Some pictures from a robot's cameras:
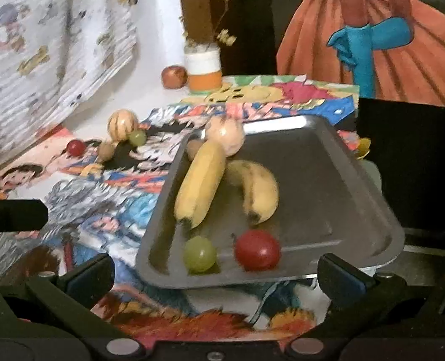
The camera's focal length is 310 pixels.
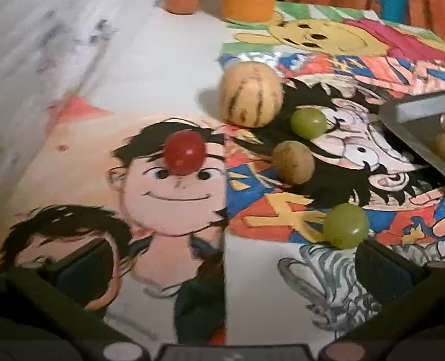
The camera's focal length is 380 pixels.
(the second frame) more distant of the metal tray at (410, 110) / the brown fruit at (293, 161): The metal tray
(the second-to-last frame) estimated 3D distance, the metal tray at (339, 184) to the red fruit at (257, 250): 14 cm
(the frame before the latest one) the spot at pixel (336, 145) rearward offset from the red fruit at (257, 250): 14 cm
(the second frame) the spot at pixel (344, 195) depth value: 25 cm
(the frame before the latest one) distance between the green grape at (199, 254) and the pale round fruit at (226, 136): 18 cm
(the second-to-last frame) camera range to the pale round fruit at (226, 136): 37 cm
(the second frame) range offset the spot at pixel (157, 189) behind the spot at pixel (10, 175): 6 cm
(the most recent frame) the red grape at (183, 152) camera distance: 24 cm
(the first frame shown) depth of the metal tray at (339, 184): 30 cm
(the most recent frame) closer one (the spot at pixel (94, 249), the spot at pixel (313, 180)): The spot at pixel (94, 249)
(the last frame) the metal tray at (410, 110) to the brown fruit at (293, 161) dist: 17 cm
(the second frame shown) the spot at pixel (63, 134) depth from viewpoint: 26 cm
